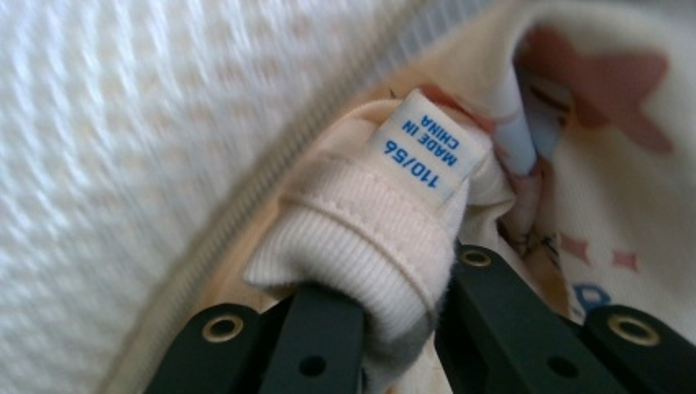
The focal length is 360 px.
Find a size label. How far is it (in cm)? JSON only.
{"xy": [429, 151], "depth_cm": 7.5}
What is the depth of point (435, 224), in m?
0.073
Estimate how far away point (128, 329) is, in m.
0.107
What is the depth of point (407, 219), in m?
0.070
